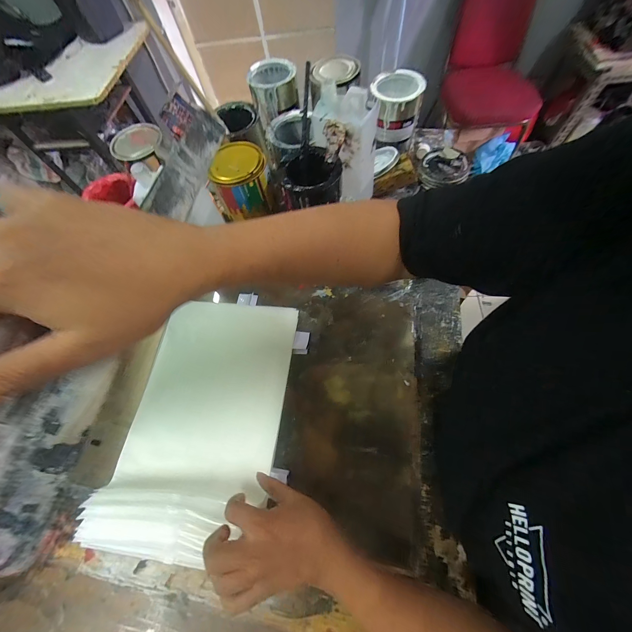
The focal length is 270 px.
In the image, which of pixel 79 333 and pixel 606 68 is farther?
pixel 606 68

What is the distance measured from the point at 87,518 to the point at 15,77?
174.6 cm

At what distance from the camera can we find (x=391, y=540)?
456 mm

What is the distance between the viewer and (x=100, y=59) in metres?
1.08

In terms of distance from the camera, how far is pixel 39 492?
145mm

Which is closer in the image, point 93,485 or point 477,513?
point 477,513

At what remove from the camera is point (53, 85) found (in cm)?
104.7

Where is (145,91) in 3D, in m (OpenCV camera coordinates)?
(-0.859, -1.132, 1.363)

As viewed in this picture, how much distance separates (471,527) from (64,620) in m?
0.57

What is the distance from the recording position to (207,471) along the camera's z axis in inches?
16.44

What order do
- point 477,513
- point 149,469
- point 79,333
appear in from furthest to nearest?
point 149,469 > point 477,513 > point 79,333

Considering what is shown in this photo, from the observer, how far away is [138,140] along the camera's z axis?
0.53 metres

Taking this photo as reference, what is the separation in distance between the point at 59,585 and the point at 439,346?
674mm

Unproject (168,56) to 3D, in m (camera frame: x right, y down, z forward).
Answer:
(-0.774, -1.361, 1.418)

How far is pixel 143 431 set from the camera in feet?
1.52

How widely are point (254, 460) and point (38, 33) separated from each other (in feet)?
6.67

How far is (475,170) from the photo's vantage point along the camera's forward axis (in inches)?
67.42

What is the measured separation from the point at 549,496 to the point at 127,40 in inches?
74.25

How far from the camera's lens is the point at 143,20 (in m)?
1.25

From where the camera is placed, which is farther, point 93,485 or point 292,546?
point 93,485

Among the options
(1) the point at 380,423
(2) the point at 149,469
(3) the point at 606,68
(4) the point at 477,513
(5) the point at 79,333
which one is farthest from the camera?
(3) the point at 606,68

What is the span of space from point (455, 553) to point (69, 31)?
2180mm

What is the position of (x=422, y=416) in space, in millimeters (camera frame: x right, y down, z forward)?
(174, 163, 439)
